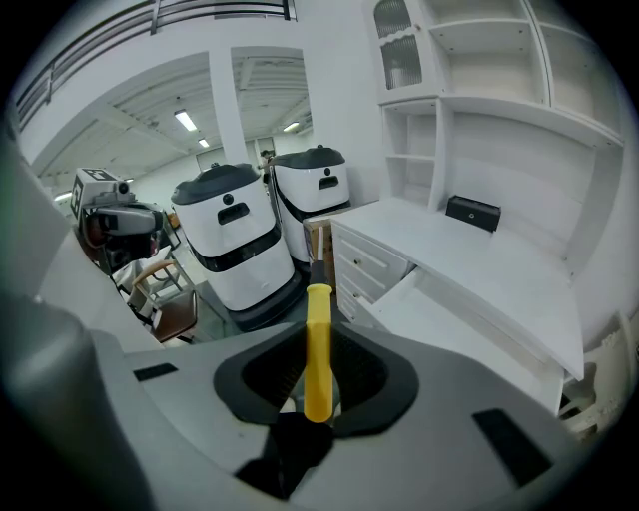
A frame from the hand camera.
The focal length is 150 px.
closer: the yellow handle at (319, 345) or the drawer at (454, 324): the yellow handle
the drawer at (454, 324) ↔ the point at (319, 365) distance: 0.443m
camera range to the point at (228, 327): 1.041m
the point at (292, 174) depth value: 0.895m
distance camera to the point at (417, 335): 0.318m
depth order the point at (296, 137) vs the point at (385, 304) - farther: the point at (296, 137)
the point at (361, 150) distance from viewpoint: 1.018m
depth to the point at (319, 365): 0.098m
